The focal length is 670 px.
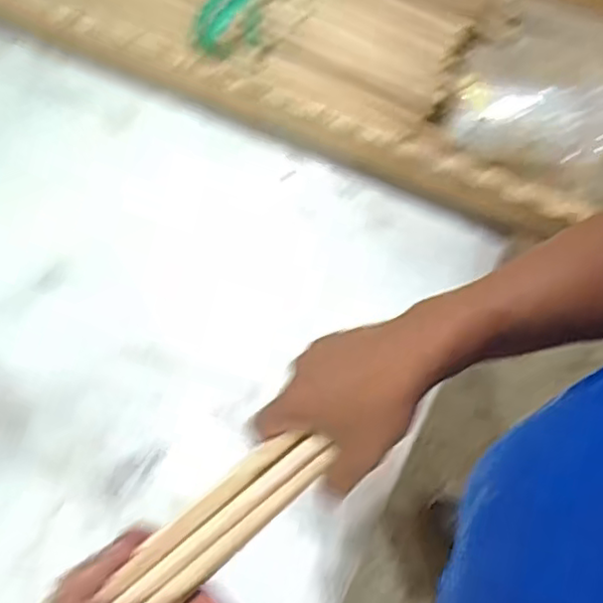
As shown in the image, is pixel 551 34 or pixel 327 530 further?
pixel 551 34

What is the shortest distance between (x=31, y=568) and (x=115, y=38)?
616mm

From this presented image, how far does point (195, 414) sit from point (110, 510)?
118mm

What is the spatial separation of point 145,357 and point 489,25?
57.6cm

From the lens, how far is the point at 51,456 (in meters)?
0.692

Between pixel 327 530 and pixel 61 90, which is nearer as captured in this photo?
pixel 327 530

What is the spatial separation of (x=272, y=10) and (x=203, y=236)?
291mm

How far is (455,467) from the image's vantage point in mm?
1397

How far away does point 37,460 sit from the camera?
69.3 cm

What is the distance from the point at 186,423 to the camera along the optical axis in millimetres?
676

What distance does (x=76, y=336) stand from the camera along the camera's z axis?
2.385ft

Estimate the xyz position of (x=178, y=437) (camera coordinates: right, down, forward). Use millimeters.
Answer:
(-121, 134, 676)

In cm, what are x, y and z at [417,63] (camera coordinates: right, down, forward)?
(13.5, -27.6, 76.5)

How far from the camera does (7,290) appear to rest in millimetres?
742

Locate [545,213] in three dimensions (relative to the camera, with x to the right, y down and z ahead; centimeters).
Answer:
(25.4, -9.2, 68.3)

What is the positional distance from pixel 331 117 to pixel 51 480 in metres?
0.481

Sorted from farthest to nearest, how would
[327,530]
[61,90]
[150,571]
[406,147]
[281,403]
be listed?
[61,90]
[406,147]
[327,530]
[281,403]
[150,571]

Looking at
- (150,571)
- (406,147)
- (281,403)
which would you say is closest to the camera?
(150,571)

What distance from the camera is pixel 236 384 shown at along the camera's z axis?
694 millimetres

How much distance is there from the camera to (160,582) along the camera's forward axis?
41.6 centimetres

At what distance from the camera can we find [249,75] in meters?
0.796

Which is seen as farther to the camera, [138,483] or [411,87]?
[411,87]

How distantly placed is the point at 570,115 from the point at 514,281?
366 millimetres
